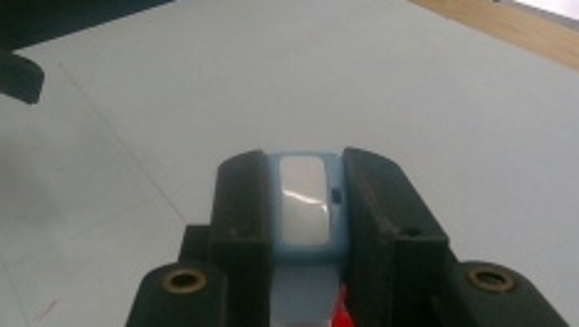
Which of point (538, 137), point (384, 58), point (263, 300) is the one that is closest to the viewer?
point (263, 300)

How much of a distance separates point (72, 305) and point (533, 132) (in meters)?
0.286

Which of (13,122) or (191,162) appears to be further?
(13,122)

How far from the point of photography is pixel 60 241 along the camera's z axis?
11.18 inches

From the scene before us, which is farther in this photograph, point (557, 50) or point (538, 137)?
point (557, 50)

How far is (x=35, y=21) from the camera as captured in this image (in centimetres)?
109.7

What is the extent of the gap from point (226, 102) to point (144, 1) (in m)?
0.910

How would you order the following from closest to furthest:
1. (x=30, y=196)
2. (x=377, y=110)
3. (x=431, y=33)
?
(x=30, y=196), (x=377, y=110), (x=431, y=33)

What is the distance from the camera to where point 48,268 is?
269 mm

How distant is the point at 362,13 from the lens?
1.584 ft

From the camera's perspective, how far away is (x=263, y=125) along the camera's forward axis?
0.360 m

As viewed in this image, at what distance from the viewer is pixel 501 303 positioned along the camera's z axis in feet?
0.220

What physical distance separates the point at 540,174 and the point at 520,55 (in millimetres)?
140

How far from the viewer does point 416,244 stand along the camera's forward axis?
74 mm

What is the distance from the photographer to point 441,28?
1.497 feet

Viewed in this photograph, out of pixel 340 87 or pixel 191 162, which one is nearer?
pixel 191 162

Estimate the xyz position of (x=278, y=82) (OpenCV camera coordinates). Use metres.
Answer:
(-0.009, -0.059, 0.399)

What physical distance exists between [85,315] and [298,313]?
183 millimetres

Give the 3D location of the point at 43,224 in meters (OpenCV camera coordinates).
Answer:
(-0.139, 0.034, 0.294)

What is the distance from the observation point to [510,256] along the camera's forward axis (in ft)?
0.884

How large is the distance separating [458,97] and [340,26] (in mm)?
136

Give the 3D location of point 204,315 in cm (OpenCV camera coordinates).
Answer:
(-1.0, 1.8, 6.3)
